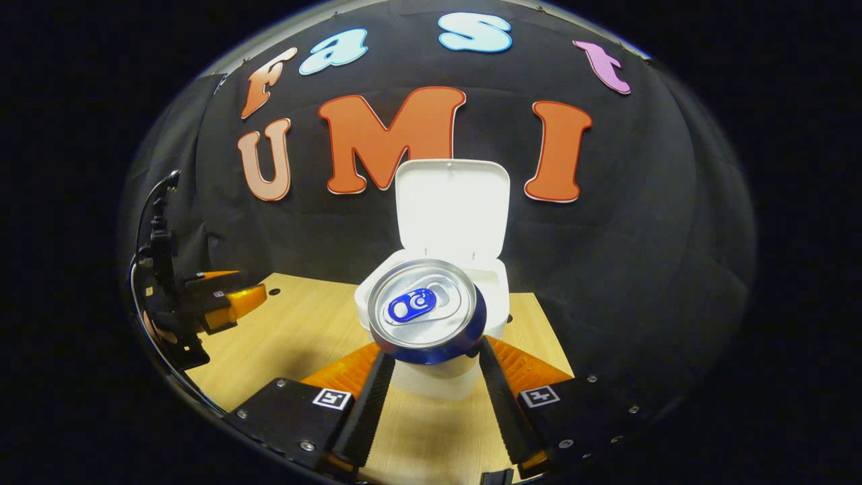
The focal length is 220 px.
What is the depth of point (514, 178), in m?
0.449
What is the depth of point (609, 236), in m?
0.472
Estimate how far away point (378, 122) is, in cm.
38.9
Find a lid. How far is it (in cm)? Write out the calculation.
Location: (450, 190)
Endpoints: (396, 210), (508, 210)
Size in pixels = 508 - 396 = 112 px
True size ≈ 17.8 cm
Depth = focal length × true size / size in pixels = 220 × 17.8 / 112 = 35.0 cm
